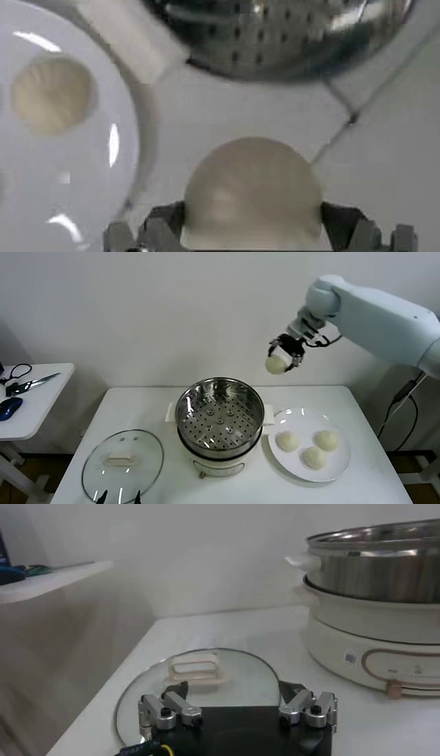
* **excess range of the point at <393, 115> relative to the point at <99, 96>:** 14 cm
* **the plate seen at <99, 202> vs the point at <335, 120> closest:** the plate seen at <99, 202>
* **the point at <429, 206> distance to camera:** 67 cm
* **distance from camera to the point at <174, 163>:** 54 cm
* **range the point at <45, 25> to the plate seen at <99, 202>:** 21 cm
